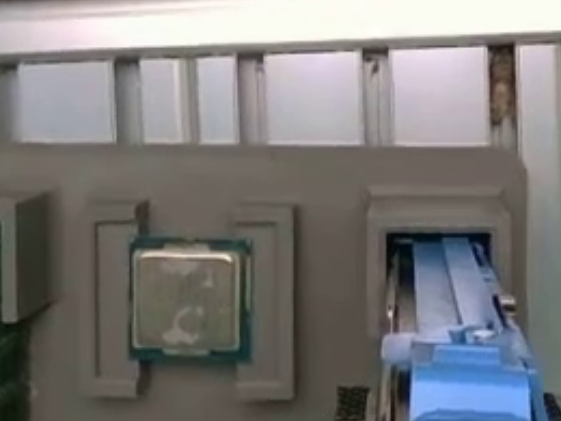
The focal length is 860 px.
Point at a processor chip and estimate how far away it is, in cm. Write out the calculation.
Pixel: (186, 301)
Opposite edges: (130, 300), (251, 300)
Apparent size = 251 - 130 = 121 px
Physical size ≈ 3.6 cm
Distance = focal length * physical size / apparent size = 860 * 3.6 / 121 = 25.6 cm
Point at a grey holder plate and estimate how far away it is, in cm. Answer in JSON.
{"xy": [300, 180], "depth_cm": 26.5}
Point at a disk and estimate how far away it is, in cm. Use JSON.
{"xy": [471, 417], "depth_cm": 11.7}
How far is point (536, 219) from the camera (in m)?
0.272
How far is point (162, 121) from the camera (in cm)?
27.1
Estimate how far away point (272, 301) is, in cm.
25.7
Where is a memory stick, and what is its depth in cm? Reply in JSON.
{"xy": [3, 394], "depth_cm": 25.2}
